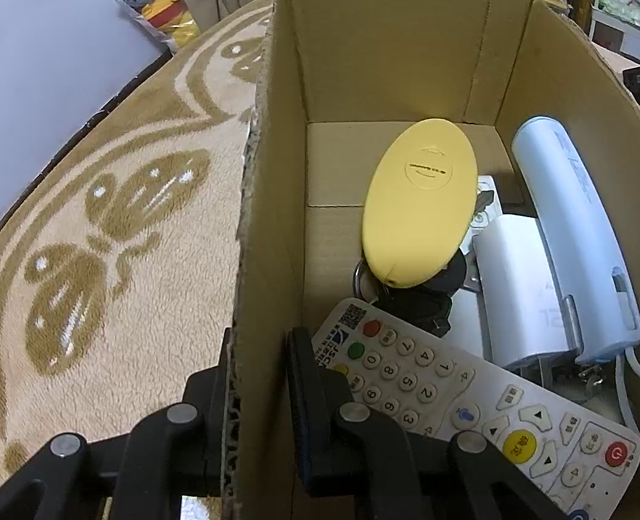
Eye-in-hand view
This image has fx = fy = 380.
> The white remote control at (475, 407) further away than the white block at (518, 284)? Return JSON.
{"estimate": false}
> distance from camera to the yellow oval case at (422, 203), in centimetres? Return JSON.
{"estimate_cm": 16.9}
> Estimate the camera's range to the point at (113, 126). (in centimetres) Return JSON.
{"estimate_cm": 31.4}
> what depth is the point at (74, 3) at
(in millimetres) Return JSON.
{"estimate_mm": 698}
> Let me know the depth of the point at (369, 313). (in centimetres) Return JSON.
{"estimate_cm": 16.5}
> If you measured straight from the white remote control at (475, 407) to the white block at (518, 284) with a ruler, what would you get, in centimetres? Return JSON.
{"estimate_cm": 5.1}
